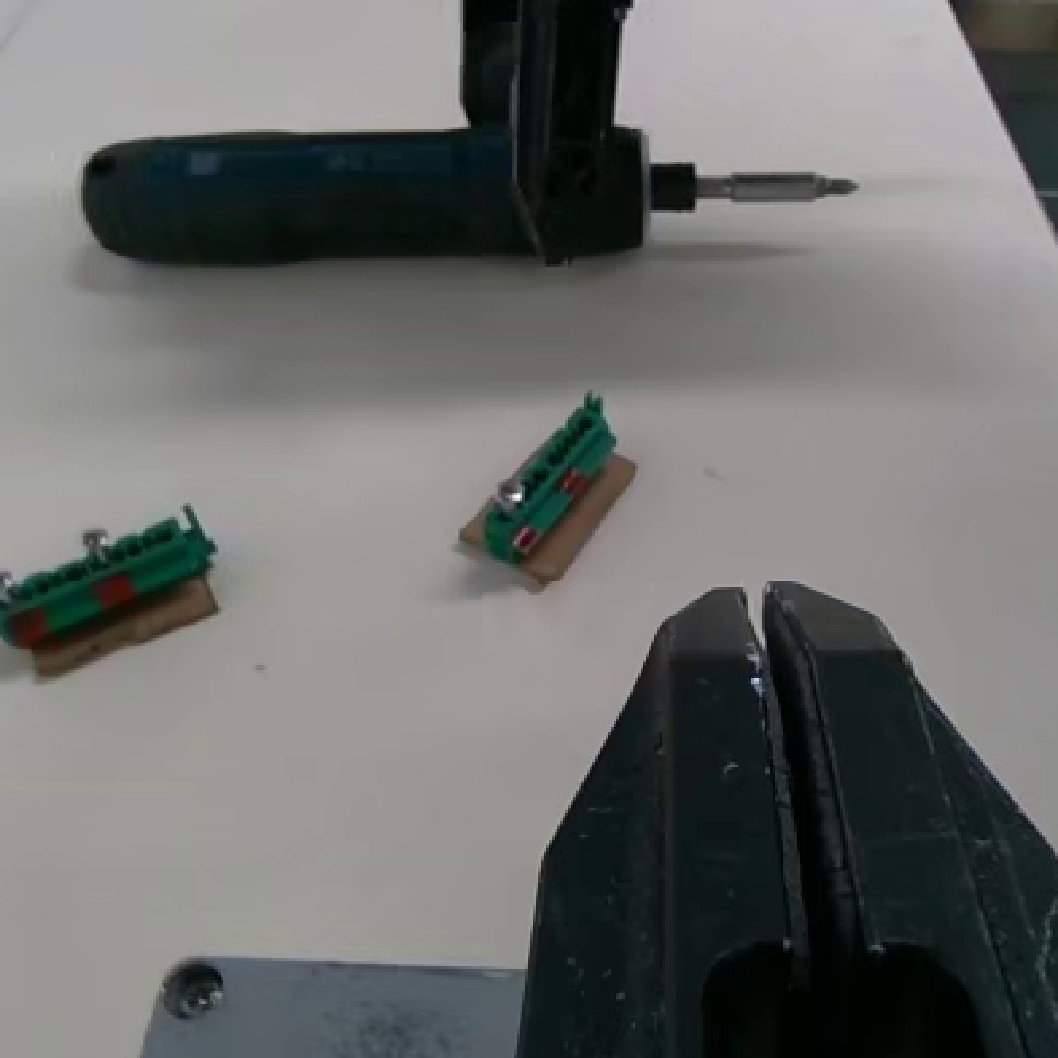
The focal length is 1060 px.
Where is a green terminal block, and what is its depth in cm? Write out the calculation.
Position in the image: (537, 496)
Edges: (488, 550), (604, 419)
Span in pixels = √((604 - 488)² + (550 - 419)²) = 175 px
Physical span ≈ 4.4 cm
Distance from the camera = focal length · physical span / span in pixels = 1060 · 4.4 / 175 = 26.7 cm
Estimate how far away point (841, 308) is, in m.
0.331
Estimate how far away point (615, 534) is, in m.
0.270
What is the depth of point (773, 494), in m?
0.279
